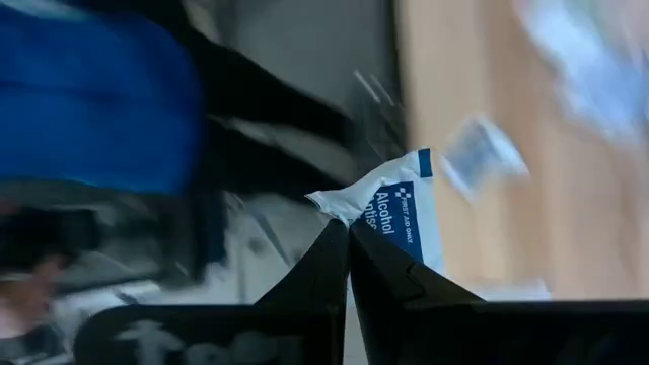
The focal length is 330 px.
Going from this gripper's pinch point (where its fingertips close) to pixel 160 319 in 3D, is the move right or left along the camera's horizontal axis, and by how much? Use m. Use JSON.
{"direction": "left", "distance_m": 0.027}

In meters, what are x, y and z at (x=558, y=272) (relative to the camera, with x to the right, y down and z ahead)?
(0.152, 0.059, 0.212)

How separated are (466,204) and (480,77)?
95 mm

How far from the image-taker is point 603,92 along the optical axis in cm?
18.9

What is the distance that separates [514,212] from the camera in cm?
22.9

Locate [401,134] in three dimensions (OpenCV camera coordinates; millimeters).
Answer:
(65, -39, 278)

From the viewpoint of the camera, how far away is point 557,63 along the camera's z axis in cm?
20.8

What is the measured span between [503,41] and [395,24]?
0.310 ft

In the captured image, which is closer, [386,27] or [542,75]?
[542,75]

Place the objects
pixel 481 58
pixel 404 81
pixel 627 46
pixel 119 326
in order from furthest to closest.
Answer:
pixel 404 81 > pixel 481 58 > pixel 627 46 > pixel 119 326

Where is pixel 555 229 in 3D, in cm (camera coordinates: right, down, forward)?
(15.1, 3.2, 21.3)

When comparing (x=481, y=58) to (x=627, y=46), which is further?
(x=481, y=58)

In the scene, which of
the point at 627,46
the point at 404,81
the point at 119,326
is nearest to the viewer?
the point at 119,326

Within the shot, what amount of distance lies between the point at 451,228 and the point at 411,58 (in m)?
0.15

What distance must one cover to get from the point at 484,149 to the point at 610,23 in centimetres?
9.8

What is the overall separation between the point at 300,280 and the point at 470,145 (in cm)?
21.9

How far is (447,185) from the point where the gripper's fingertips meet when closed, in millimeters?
177

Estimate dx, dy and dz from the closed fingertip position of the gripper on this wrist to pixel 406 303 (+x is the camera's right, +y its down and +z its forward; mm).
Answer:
(4, 4, -50)

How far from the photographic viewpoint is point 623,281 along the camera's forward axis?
7.50 inches

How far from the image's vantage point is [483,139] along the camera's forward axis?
0.24m

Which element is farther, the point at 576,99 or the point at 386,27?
the point at 386,27

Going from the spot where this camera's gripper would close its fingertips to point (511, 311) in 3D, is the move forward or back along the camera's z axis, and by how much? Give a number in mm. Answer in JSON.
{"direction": "back", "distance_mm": 74}

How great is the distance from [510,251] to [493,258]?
1.3cm

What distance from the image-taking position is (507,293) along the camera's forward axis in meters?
0.23

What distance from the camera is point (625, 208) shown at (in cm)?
18.9

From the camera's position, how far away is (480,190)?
0.803 ft

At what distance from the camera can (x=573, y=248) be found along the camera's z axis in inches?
8.12
